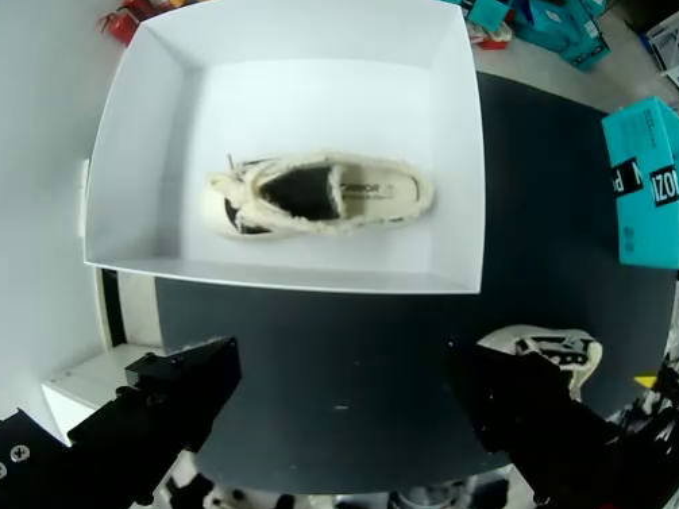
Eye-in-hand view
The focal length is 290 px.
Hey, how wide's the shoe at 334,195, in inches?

About 2.9 inches across.

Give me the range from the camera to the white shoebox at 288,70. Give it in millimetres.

Roughly 338 millimetres from the viewpoint.

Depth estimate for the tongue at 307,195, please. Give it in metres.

It's 0.282 metres away.

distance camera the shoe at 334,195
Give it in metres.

0.260 metres, roughly.

